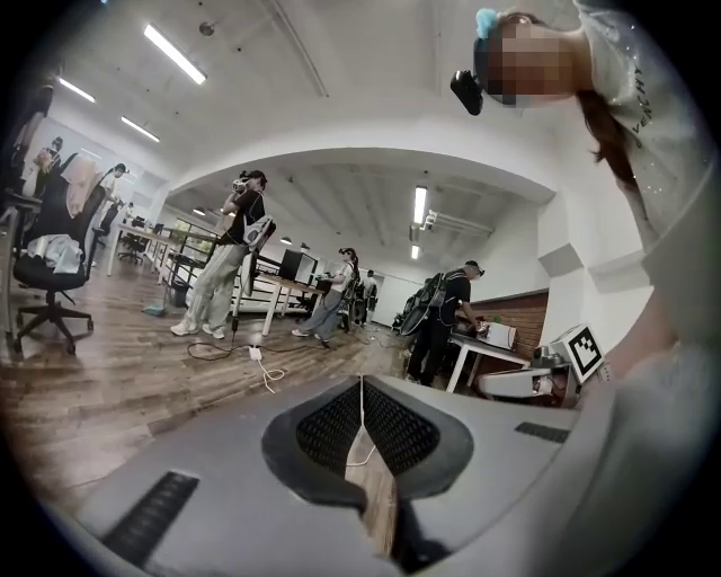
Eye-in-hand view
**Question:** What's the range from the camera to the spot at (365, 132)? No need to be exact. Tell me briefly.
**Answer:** The depth of the spot at (365, 132) is 1.3 m.

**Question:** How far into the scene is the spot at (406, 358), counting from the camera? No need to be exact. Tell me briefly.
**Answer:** The camera depth at the spot at (406, 358) is 3.1 m.

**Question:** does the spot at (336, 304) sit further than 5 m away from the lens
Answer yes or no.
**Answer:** No

